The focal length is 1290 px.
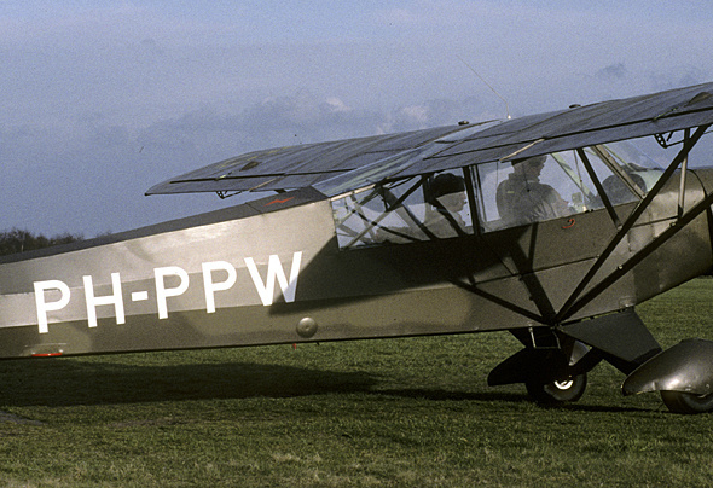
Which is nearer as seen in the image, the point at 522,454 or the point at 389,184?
the point at 522,454

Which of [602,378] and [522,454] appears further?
[602,378]

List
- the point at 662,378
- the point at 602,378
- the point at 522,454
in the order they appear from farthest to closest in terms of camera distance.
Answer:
1. the point at 602,378
2. the point at 662,378
3. the point at 522,454

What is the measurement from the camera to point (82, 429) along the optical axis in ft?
36.1

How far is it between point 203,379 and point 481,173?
17.5 feet

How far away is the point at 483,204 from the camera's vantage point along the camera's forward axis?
11647 mm

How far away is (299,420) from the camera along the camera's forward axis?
11323 mm

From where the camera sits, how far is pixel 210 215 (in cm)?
1127

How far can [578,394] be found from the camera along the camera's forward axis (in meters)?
12.2

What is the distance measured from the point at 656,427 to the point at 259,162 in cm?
622

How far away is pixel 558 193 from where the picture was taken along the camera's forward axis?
1179 cm

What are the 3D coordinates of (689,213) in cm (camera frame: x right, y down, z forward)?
(295, -27, 1133)

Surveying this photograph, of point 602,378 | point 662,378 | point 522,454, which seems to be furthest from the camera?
point 602,378

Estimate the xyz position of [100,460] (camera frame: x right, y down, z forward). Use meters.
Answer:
(-1.75, 1.49, 9.00)

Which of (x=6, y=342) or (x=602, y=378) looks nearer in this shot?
(x=6, y=342)

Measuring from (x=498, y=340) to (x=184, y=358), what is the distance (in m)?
5.99

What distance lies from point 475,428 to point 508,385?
11.8 feet

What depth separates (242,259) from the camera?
11.0 m

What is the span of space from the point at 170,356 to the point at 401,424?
890 cm

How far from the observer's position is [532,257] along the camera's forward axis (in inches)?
463

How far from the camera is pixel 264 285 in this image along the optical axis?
1109cm

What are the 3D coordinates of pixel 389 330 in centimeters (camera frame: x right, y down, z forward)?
(30, 76, 1145)

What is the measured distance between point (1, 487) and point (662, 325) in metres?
20.6
